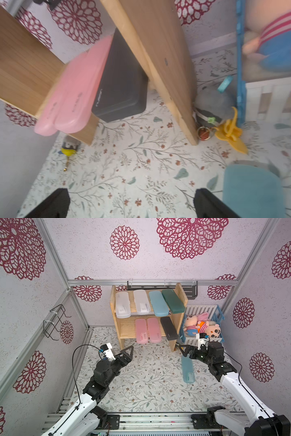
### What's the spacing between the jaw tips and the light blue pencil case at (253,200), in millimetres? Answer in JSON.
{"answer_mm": 250}

